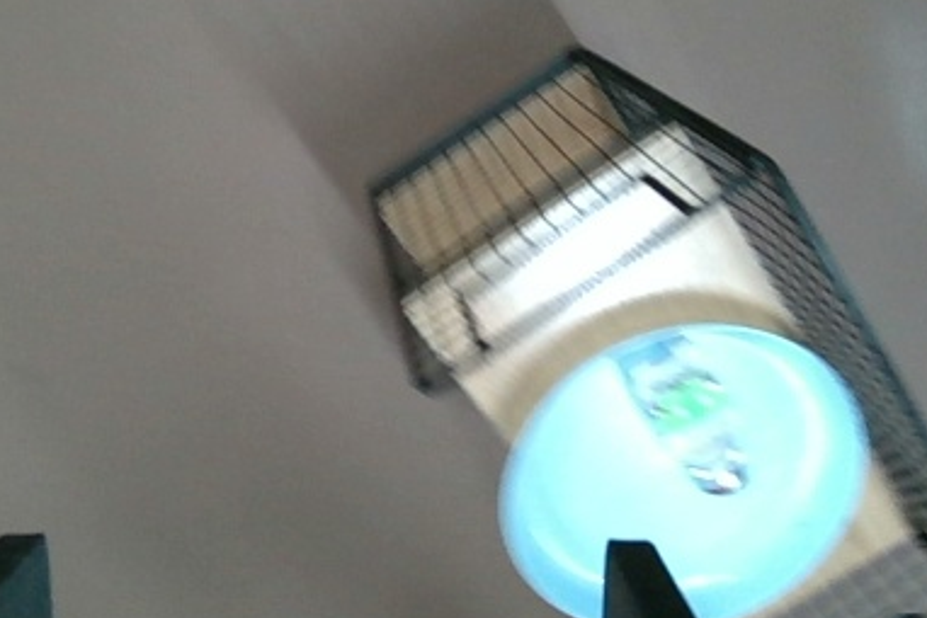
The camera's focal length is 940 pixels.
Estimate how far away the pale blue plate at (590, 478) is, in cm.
50.4
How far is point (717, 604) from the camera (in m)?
0.515
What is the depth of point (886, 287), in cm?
65.0
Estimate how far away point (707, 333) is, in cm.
45.6
